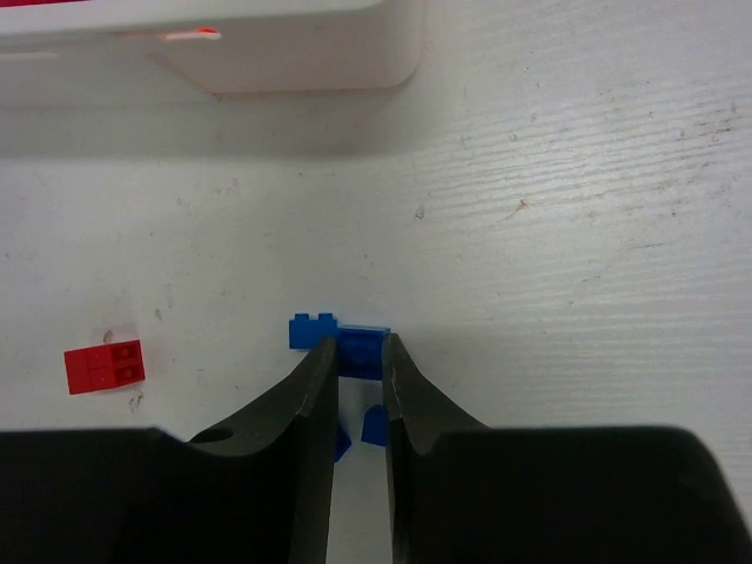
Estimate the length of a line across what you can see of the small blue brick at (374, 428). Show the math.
Physical size ~ 1.2 cm
Edge pixels: (373, 443), (376, 405)
Size in pixels = sqrt((376 - 373)**2 + (443 - 405)**2) = 38 px
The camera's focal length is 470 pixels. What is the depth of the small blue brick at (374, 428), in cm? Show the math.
Depth = focal length * physical size / size in pixels = 470 * 1.2 / 38 = 14.8 cm
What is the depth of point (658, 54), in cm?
13.8
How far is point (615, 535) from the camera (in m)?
0.029
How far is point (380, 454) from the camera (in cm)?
15.7
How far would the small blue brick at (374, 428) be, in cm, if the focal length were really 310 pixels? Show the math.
Depth = focal length * physical size / size in pixels = 310 * 1.2 / 38 = 9.8 cm
